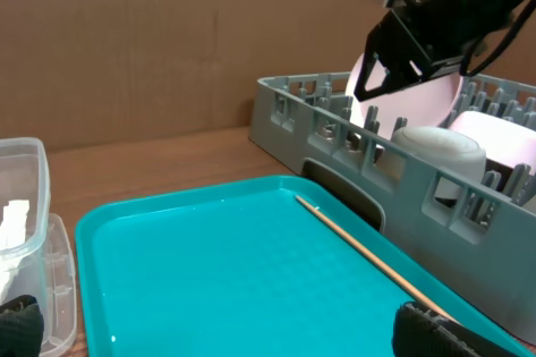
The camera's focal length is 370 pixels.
my fingertips and the smaller white dish at x=443, y=146, less than 500 millimetres apart? -> yes
